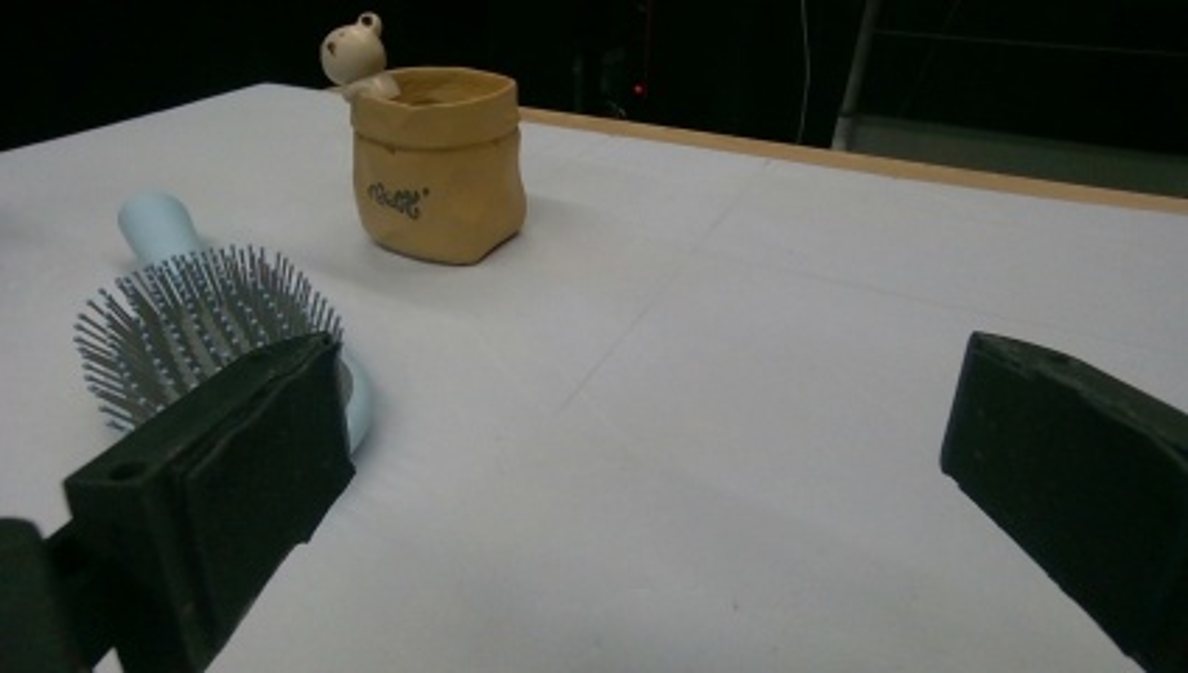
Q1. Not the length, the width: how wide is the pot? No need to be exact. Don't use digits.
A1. Eight centimetres.

